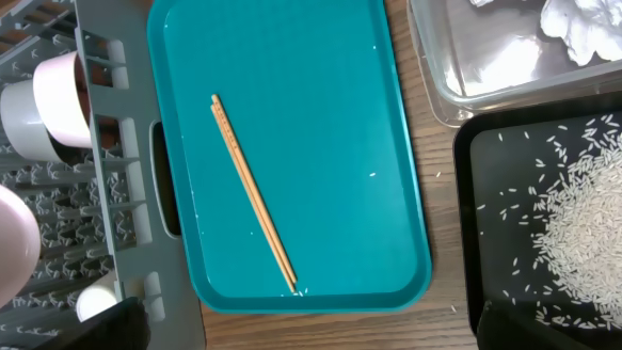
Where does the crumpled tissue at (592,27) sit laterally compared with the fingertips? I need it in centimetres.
right 20 cm
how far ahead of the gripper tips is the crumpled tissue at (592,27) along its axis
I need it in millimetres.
approximately 200 mm
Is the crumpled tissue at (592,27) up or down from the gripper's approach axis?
up
